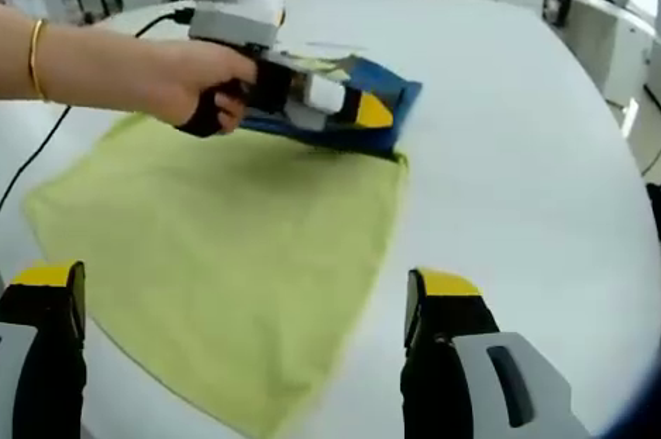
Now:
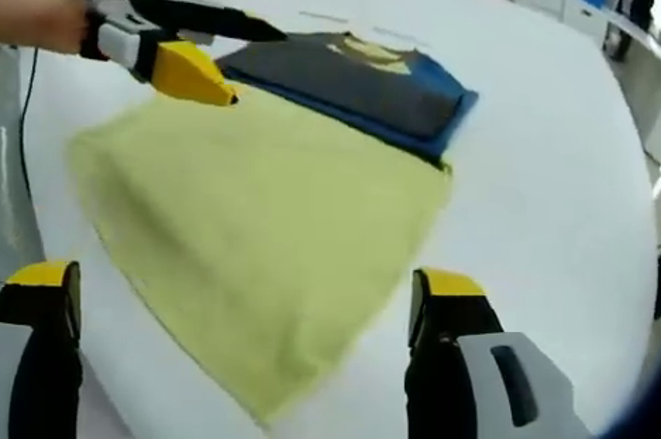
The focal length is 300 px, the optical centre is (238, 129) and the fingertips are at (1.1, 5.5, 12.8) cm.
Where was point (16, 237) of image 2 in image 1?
out of view
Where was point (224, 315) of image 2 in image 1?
[201, 345]
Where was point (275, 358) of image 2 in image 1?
[263, 378]
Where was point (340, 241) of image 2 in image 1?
[304, 253]
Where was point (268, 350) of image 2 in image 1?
[253, 372]
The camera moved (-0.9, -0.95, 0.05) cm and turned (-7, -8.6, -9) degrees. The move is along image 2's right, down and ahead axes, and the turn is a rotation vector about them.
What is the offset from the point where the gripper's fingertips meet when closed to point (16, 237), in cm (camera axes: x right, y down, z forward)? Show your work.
Match in image 1: out of view, so can't triangulate
Estimated depth ≈ 23.0 cm
Right of the camera ≈ -22.8 cm
Down from the camera ≈ 11.1 cm
From the fingertips = (right, down, depth) − fingertips = (-22.8, 11.1, 23.0) − (1.1, 5.5, 12.8) = (-23.9, 5.6, 10.2) cm
Between the fingers? no
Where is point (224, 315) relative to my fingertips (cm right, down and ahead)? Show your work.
Match in image 1: (201, 345)
Lens distortion: too large to triangulate
Estimated depth ≈ 16.7 cm
Right of the camera ≈ -0.9 cm
Down from the camera ≈ 12.1 cm
From the fingertips = (right, down, depth) − fingertips = (-0.9, 12.1, 16.7) − (1.1, 5.5, 12.8) = (-2.0, 6.6, 3.9) cm
Between the fingers? no
